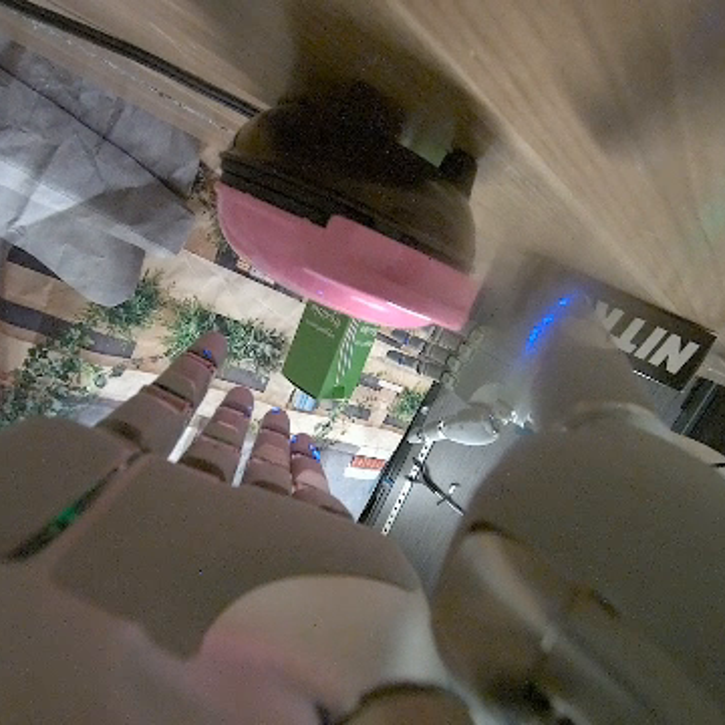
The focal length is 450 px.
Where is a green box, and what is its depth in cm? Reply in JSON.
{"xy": [333, 341], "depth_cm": 47.4}
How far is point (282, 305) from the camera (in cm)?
86.7
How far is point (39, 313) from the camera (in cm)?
65.6
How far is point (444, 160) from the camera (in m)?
0.180
